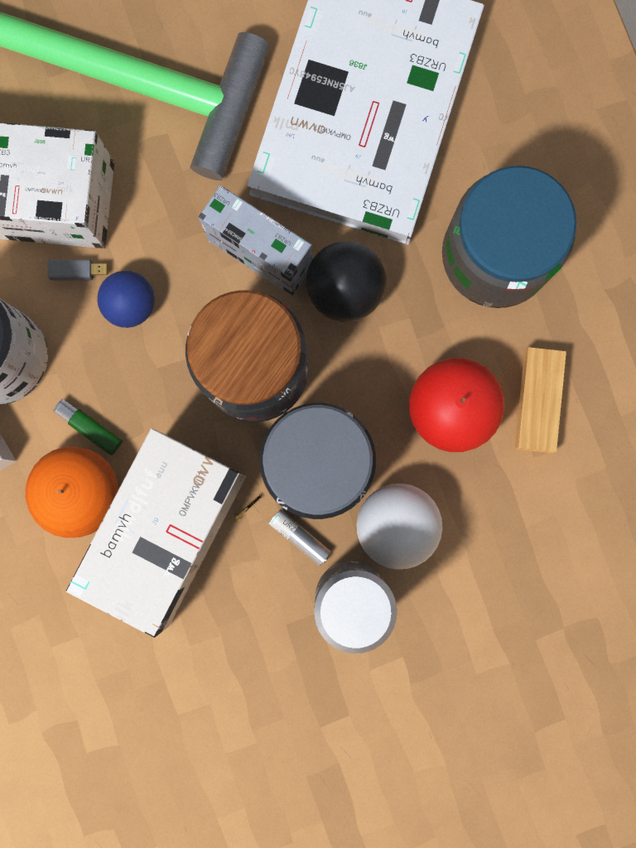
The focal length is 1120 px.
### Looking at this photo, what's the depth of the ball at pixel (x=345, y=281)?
0.802 m.

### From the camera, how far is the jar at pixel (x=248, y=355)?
0.729 m.

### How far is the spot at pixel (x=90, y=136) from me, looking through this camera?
0.795 m.

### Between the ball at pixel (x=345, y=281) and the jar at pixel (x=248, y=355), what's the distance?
0.114 m.

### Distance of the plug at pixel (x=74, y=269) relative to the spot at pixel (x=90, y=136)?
0.106 m.

